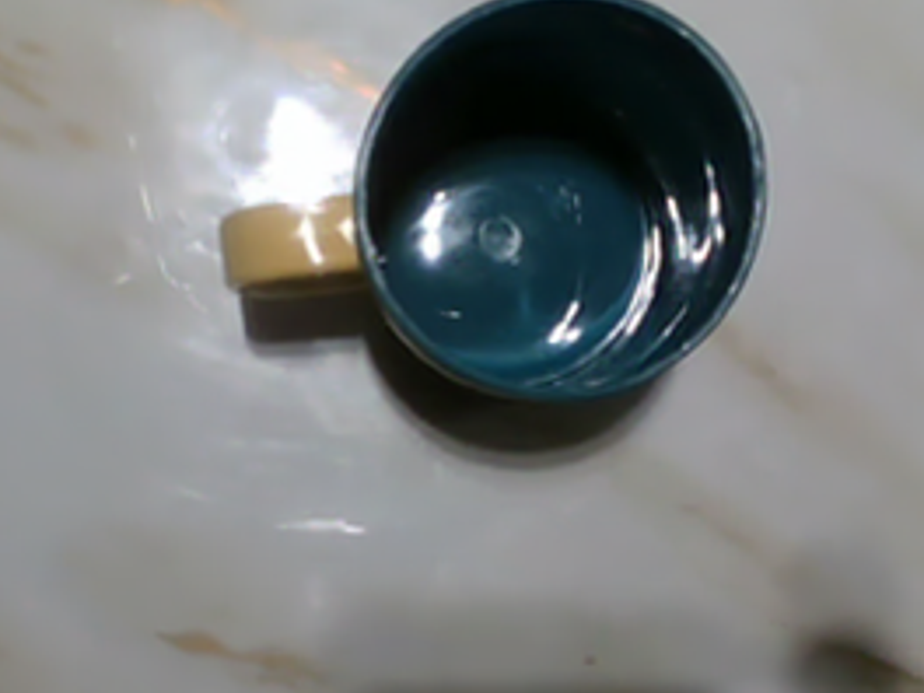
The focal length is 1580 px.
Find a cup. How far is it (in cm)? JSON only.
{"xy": [547, 218], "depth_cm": 41.9}
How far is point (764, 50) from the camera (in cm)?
42.0
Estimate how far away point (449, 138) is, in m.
0.412
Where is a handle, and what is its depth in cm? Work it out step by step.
Pixel: (292, 239)
Endpoints: (226, 252), (354, 238)
Size in the image = sqrt((354 - 226)^2 + (252 - 238)^2) = 129 px
Physical size: about 2.9 cm
Distance from the camera = focal length * physical size / size in the image = 1580 * 2.9 / 129 = 35.5 cm
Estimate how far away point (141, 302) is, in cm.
42.0
